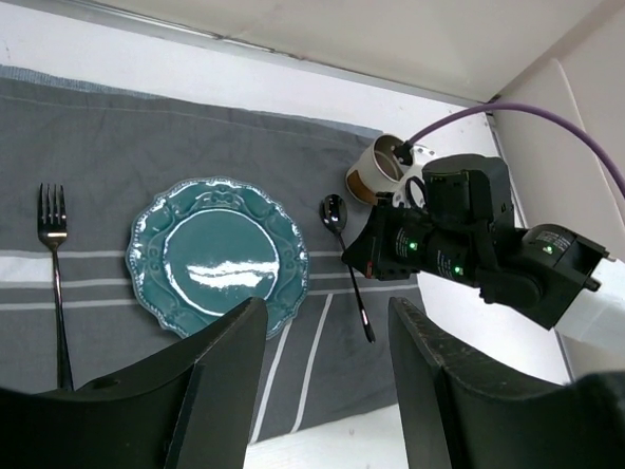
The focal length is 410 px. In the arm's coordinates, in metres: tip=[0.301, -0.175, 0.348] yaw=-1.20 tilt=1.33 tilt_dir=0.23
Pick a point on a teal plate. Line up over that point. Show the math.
Teal plate: pixel (212, 245)
Going straight down, the gripper lands at: (175, 389)
Offset right in the picture ≈ 0.018 m
Offset up in the picture ≈ 0.162 m
Picture right, in the arm's axes = (cos(yaw), sin(yaw)) = (cos(-1.20), sin(-1.20)) = (0.362, -0.932)
Picture up, in the arm's axes = (-sin(yaw), cos(yaw)) = (0.932, 0.362)
Move = offset right × picture right + offset up × picture up = 0.018 × (0.362, -0.932) + 0.162 × (0.932, 0.362) = (0.158, 0.042) m
New position = tip + move = (0.301, -0.175) + (0.158, 0.042) = (0.459, -0.133) m
Length of the move = √(0.158² + 0.042²) = 0.163 m
Lined up before the move (within 0.02 m)? 0.163 ≥ 0.02, so no
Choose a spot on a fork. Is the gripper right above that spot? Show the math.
Fork: pixel (53, 232)
Going straight down, the gripper lands at: (175, 389)
Offset right in the picture ≈ -0.136 m
Offset up in the picture ≈ 0.141 m
Picture right, in the arm's axes = (cos(yaw), sin(yaw)) = (cos(-1.20), sin(-1.20)) = (0.362, -0.932)
Picture up, in the arm's axes = (-sin(yaw), cos(yaw)) = (0.932, 0.362)
Move = offset right × picture right + offset up × picture up = -0.136 × (0.362, -0.932) + 0.141 × (0.932, 0.362) = (0.082, 0.178) m
New position = tip + move = (0.301, -0.175) + (0.082, 0.178) = (0.383, 0.003) m
Length of the move = √(0.082² + 0.178²) = 0.196 m
Lined up (within 0.02 m)? 0.196 ≥ 0.02, so no
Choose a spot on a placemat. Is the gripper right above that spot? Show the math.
Placemat: pixel (113, 148)
Going straight down, the gripper lands at: (175, 389)
Offset right in the picture ≈ -0.104 m
Offset up in the picture ≈ 0.253 m
Picture right, in the arm's axes = (cos(yaw), sin(yaw)) = (cos(-1.20), sin(-1.20)) = (0.362, -0.932)
Picture up, in the arm's axes = (-sin(yaw), cos(yaw)) = (0.932, 0.362)
Move = offset right × picture right + offset up × picture up = -0.104 × (0.362, -0.932) + 0.253 × (0.932, 0.362) = (0.198, 0.189) m
New position = tip + move = (0.301, -0.175) + (0.198, 0.189) = (0.499, 0.014) m
Length of the move = √(0.198² + 0.189²) = 0.274 m
Lined up (within 0.02 m)? 0.274 ≥ 0.02, so no
